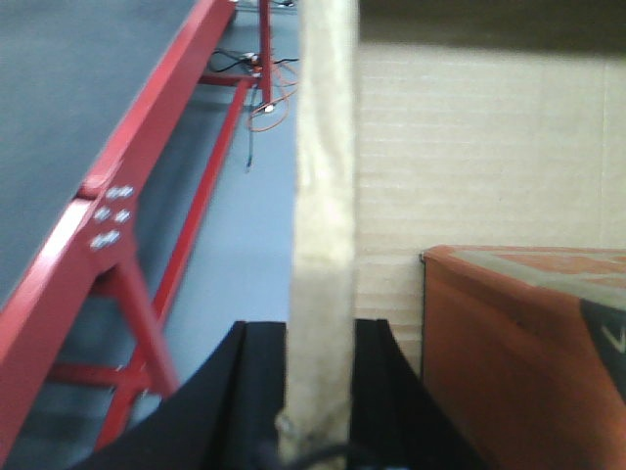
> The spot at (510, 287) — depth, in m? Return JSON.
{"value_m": 0.19}
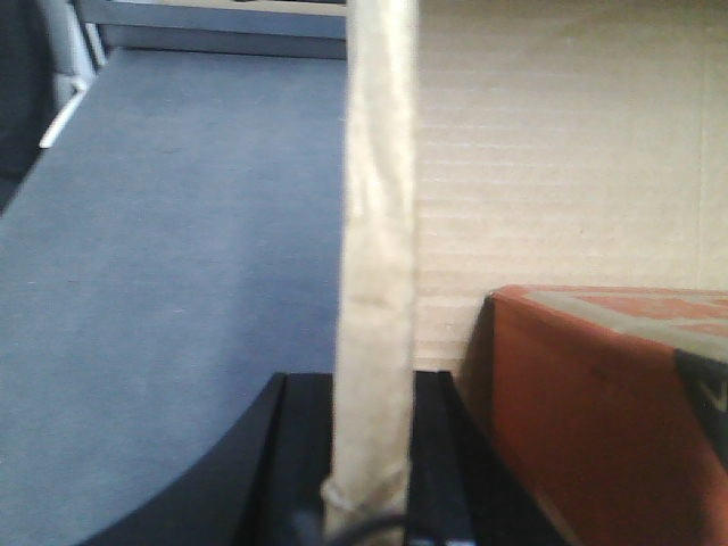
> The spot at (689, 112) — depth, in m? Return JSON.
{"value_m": 0.26}
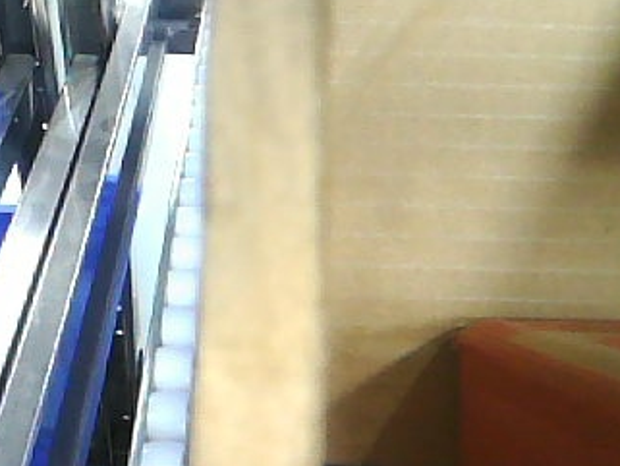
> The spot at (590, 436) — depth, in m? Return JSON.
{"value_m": 0.20}
